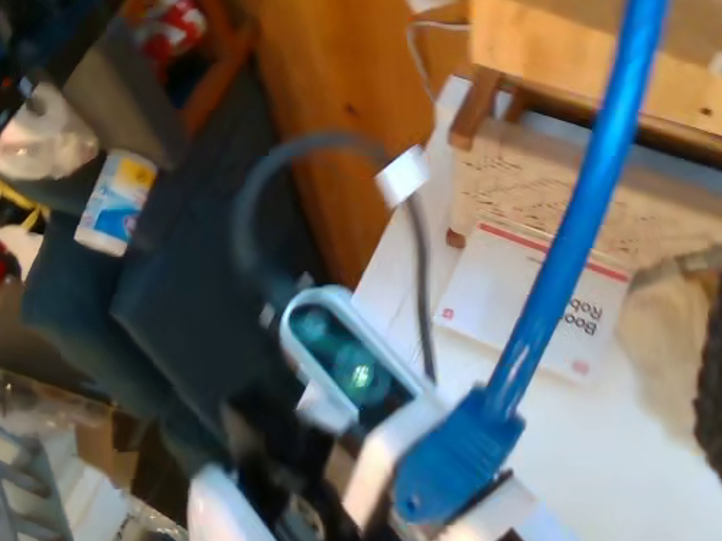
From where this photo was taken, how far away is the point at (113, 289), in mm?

2209 mm, roughly.

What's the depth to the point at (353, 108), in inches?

Roughly 95.6 in from the viewpoint.

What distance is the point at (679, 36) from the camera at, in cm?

Around 47.1 cm.

